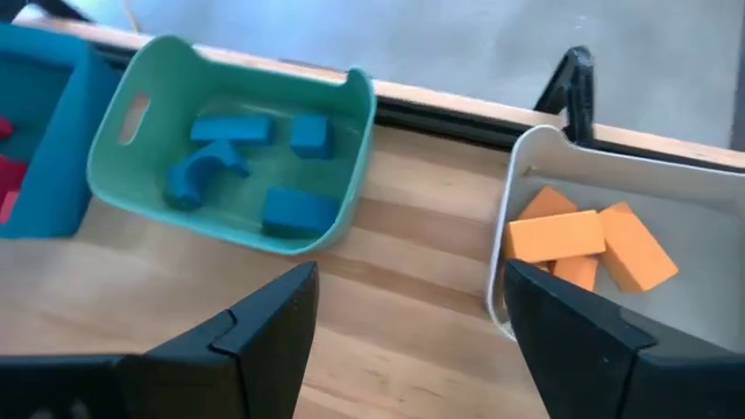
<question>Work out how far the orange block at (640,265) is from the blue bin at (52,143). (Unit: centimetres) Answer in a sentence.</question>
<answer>A string stretched from the orange block at (640,265) to the blue bin at (52,143) would measure 47.5 centimetres.</answer>
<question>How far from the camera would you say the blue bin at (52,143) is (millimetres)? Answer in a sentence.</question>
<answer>The estimated depth of the blue bin at (52,143) from the camera is 317 millimetres.</answer>
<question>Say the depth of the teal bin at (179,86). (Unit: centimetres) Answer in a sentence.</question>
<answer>The camera sees the teal bin at (179,86) at a depth of 33.9 centimetres.</answer>
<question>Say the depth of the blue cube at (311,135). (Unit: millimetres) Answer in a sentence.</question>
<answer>The blue cube at (311,135) appears at a camera distance of 320 millimetres.</answer>
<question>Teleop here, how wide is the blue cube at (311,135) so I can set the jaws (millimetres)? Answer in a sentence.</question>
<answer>The real width of the blue cube at (311,135) is roughly 33 millimetres.</answer>
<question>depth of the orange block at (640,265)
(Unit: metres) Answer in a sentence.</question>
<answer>The range from the camera to the orange block at (640,265) is 0.265 metres.</answer>
